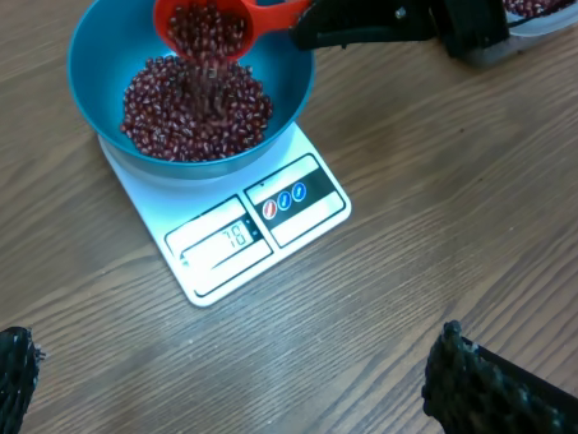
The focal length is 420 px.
finger-to-scale located at (263, 217) gap	238 millimeters
jaw tips to the red scoop located at (203, 19) forward along the gripper's axis	208 millimeters
lateral gap from the jaws to the red scoop located at (203, 19)	22 millimeters to the left
Camera frame vertical offset sign from the gripper's centerline for the red scoop located at (203, 19)	up
